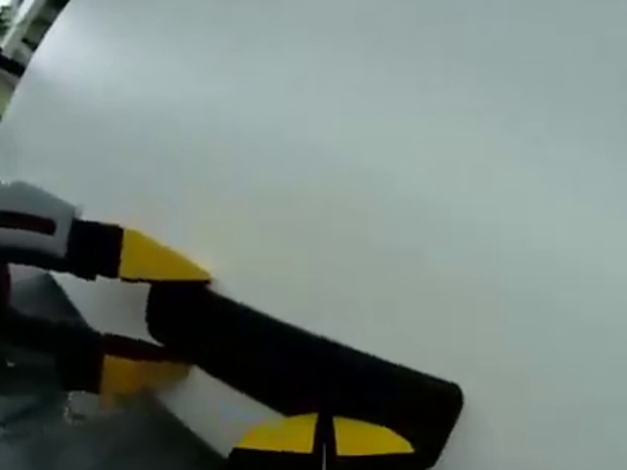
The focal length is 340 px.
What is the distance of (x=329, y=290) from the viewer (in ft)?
0.46

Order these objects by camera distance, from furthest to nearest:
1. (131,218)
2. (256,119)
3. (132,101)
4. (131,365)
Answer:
(132,101) → (131,218) → (256,119) → (131,365)

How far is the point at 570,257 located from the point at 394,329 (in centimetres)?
7.6

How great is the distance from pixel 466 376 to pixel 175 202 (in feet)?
0.56

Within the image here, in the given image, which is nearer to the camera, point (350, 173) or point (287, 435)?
point (287, 435)

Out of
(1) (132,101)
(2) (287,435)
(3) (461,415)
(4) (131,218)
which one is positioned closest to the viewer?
(2) (287,435)

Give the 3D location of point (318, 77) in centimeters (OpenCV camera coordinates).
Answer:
(0.2, -8.1, 16.4)

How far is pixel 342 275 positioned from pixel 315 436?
0.222 ft

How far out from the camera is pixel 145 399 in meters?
0.17

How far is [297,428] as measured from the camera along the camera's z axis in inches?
3.61

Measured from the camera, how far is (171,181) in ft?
0.62

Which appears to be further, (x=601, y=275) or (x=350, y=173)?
(x=350, y=173)

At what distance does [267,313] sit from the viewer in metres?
0.15

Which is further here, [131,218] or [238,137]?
[131,218]

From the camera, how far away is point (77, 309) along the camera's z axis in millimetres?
212

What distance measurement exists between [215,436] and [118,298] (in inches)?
4.17

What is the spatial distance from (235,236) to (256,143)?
0.159 ft

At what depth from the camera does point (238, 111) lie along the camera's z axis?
0.588 feet

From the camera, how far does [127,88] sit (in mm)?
237

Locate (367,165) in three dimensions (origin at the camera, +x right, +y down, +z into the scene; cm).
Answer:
(2.3, -3.0, 14.5)

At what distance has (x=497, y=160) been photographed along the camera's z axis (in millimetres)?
123

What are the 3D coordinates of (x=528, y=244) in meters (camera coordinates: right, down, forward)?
(0.082, 0.003, 0.113)

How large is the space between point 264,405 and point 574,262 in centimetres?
14.4
